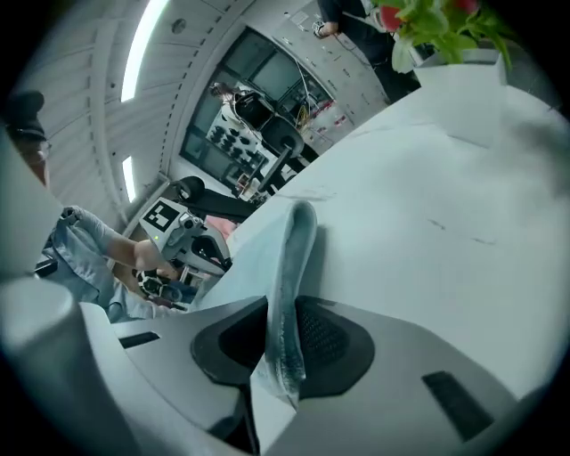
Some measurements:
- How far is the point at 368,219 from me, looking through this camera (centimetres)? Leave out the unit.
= 10.8
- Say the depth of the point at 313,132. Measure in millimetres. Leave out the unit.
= 1996
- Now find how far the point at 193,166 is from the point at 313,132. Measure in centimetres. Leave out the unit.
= 335.1
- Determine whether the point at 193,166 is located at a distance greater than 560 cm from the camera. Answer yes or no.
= No
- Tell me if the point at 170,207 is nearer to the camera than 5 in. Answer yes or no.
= No
